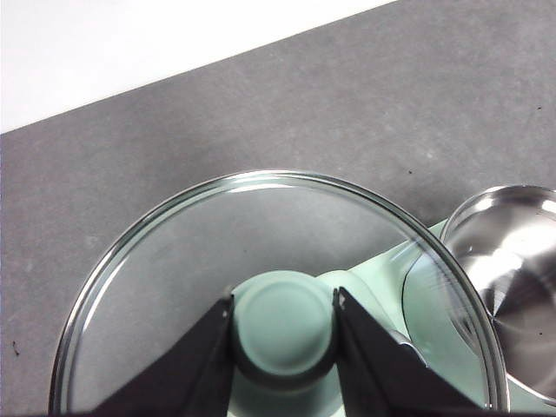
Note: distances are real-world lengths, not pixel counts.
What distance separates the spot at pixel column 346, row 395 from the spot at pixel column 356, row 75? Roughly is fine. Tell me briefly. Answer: Around 525 mm.
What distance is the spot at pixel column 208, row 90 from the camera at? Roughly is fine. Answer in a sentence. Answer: It's about 548 mm away.
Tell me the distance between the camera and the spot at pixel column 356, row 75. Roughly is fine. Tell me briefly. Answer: Somewhere near 563 mm.
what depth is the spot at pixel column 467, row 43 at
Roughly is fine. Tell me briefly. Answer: Roughly 599 mm from the viewpoint.
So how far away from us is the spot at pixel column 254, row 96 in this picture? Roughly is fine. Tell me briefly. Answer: 543 mm from the camera.
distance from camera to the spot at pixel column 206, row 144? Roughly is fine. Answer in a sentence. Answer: It's roughly 500 mm from the lens.
